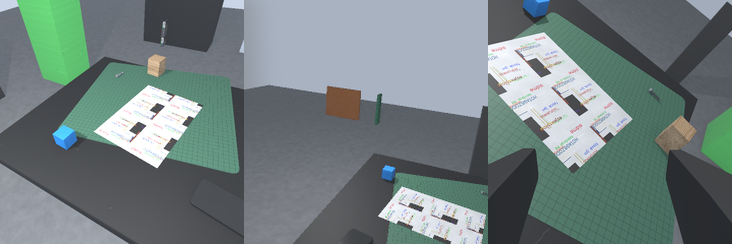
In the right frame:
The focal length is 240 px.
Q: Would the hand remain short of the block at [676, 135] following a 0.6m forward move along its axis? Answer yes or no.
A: No.
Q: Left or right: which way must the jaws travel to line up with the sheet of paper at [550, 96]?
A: Hmm, left.
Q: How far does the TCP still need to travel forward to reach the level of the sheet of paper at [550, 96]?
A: Estimated 0.349m.
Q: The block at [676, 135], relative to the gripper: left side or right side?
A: Right, that's it.
